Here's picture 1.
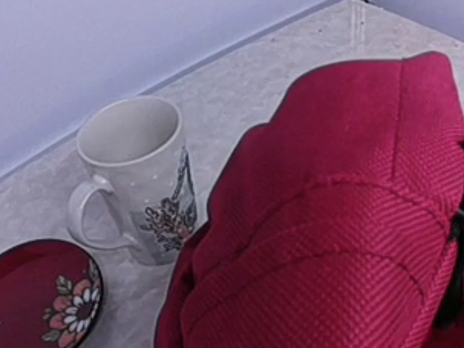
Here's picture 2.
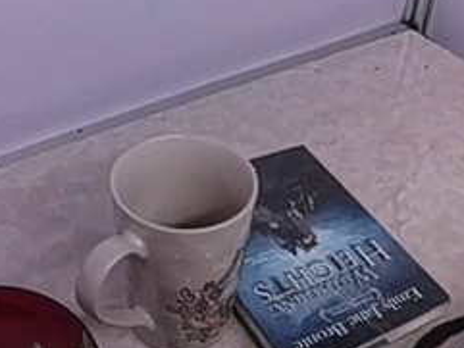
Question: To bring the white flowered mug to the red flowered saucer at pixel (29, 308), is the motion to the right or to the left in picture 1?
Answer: Left

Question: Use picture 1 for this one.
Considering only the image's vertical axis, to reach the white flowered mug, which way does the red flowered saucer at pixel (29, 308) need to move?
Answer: Up

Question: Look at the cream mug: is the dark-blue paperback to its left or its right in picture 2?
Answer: Right

